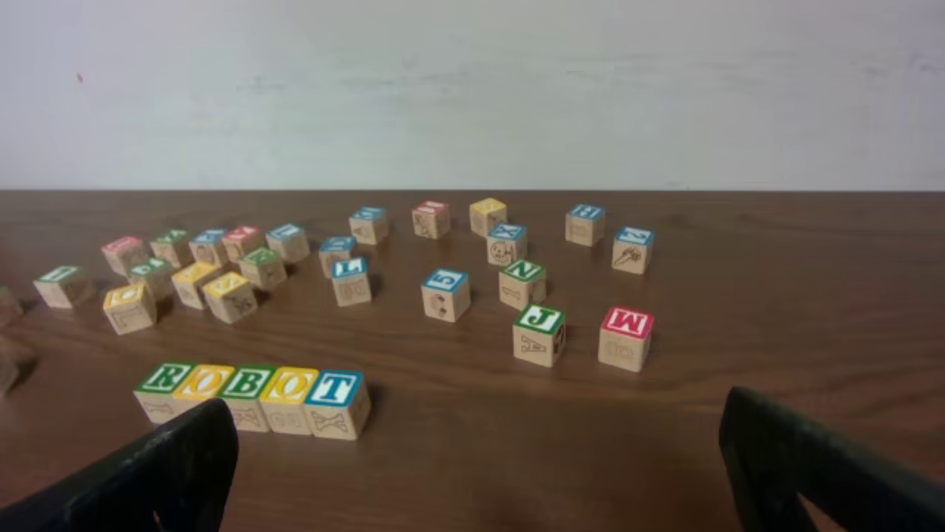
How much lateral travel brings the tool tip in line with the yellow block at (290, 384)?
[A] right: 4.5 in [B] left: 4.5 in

B

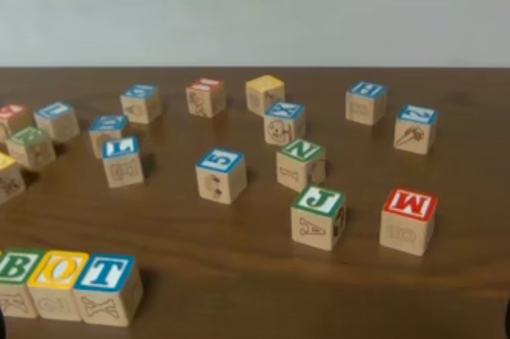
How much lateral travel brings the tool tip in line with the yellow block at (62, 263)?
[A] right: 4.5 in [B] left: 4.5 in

B

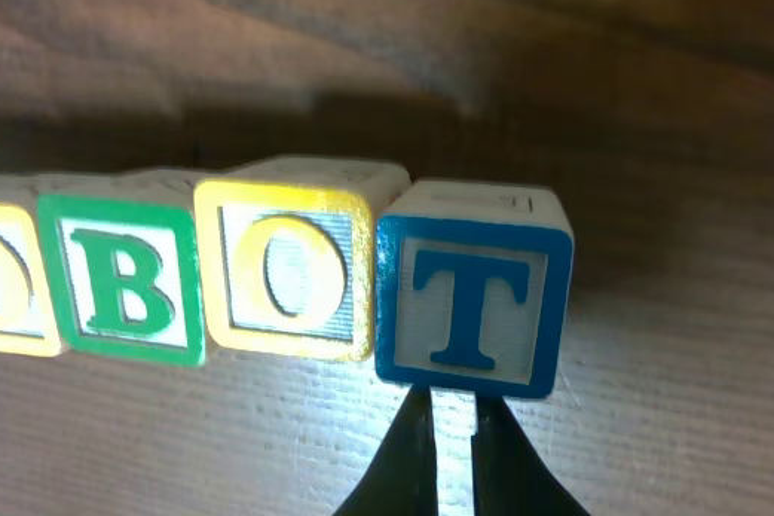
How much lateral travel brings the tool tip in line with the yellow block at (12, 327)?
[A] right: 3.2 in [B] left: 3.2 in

B

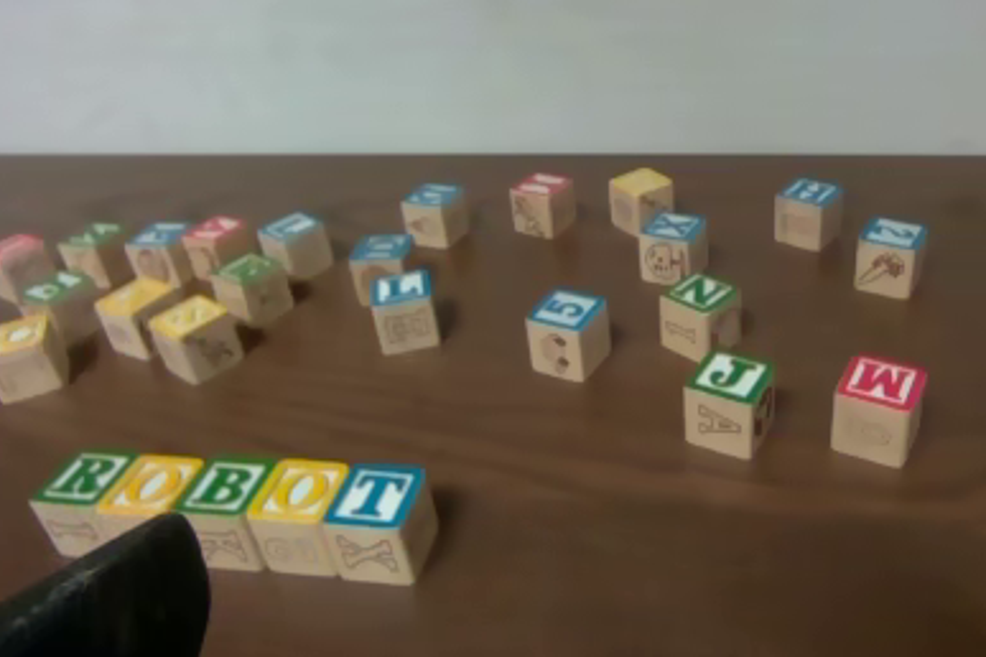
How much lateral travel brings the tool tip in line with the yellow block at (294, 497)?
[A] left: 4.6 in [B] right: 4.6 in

A

